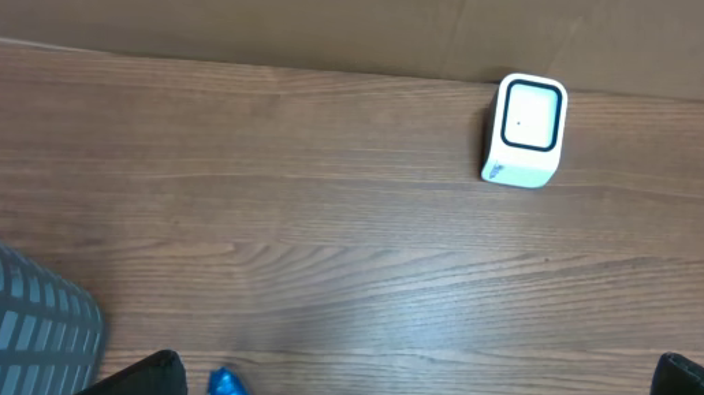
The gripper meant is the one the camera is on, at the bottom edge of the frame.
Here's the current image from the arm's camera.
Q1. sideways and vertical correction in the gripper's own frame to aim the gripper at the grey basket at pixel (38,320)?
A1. 28.5 centimeters to the left, then 14.3 centimeters down

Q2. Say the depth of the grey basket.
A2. ~33.2 centimeters

